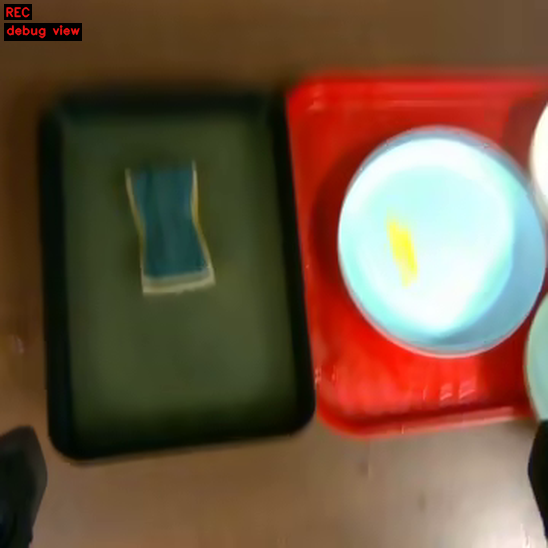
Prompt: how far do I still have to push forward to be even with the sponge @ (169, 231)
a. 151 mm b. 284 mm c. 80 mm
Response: b

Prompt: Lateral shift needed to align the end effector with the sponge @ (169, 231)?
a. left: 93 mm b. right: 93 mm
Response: a

